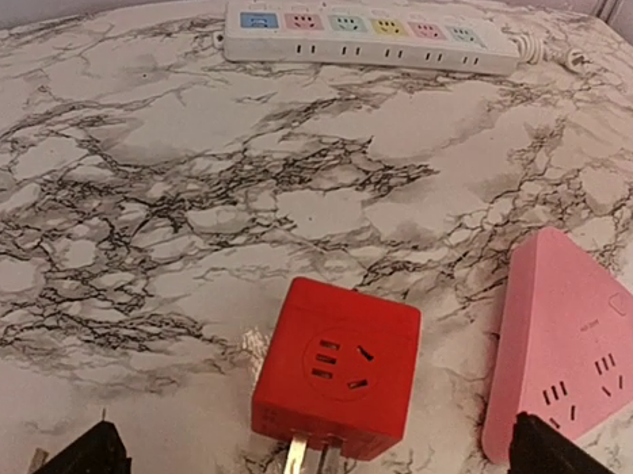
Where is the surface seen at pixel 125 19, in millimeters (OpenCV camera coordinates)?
(-206, -232, 424)

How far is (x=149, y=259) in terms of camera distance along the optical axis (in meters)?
0.26

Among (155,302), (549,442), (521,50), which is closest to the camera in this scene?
(549,442)

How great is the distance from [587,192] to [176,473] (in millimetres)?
370

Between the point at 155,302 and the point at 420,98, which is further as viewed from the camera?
the point at 420,98

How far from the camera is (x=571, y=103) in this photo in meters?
0.44

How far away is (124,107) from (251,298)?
0.20 m

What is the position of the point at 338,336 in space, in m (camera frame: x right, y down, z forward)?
(0.009, 0.040, 0.181)

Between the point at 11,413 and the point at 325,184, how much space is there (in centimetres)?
24.2

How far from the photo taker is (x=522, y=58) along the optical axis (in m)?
0.46

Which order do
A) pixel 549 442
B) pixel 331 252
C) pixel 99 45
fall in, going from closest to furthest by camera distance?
pixel 549 442 < pixel 331 252 < pixel 99 45

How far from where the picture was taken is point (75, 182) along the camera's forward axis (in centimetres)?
28.5

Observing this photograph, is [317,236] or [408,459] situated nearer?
[408,459]

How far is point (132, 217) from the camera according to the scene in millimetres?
275

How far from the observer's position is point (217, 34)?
1.352 feet

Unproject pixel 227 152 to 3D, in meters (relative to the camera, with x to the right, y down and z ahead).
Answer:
(-0.064, -0.060, 0.320)

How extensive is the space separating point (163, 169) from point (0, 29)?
1.129ft

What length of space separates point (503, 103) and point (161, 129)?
316mm

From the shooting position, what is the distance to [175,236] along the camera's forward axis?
0.27m

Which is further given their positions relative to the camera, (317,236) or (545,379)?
(317,236)

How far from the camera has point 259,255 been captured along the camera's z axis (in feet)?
0.89

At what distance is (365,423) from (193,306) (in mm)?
123

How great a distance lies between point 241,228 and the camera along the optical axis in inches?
11.06
